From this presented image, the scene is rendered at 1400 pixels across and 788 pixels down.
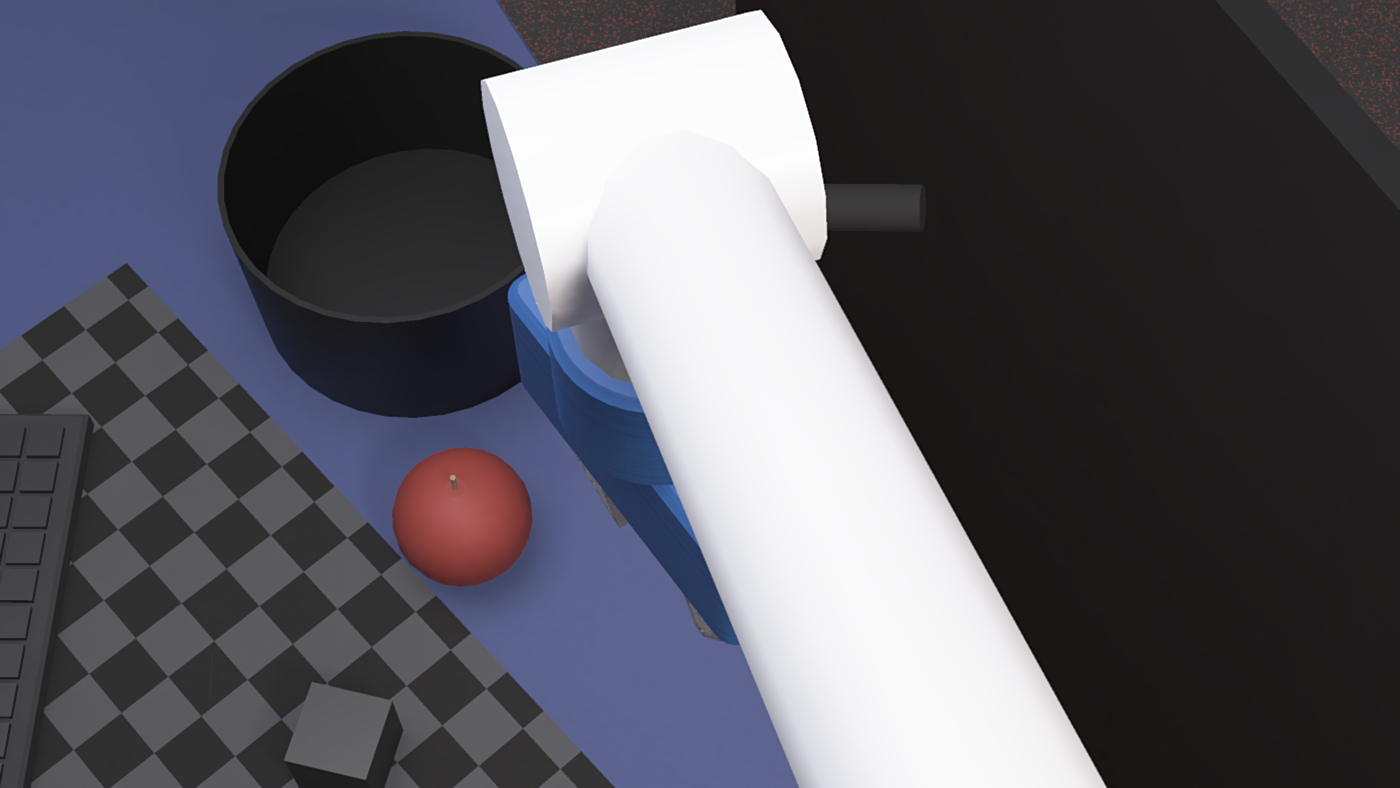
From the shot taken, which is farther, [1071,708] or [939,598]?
[1071,708]

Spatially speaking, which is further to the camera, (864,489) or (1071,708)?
(1071,708)

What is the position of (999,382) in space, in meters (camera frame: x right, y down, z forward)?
(0.205, -0.008, 1.409)

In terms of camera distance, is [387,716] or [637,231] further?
[387,716]

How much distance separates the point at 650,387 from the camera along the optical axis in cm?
46.3

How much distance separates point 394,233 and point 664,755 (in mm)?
317

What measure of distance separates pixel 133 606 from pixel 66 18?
368mm

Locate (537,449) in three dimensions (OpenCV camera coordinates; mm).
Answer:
(-80, 27, 1014)

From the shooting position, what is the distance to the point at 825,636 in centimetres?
38.8

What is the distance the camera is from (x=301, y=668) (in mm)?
958

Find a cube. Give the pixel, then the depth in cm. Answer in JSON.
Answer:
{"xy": [343, 740], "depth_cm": 90.1}

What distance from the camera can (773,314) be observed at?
45.1cm

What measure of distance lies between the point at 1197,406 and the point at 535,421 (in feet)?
1.265

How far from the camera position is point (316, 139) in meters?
1.060

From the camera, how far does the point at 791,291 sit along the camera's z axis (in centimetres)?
46.1

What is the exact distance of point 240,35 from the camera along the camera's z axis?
1.144 meters

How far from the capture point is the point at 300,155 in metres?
1.058
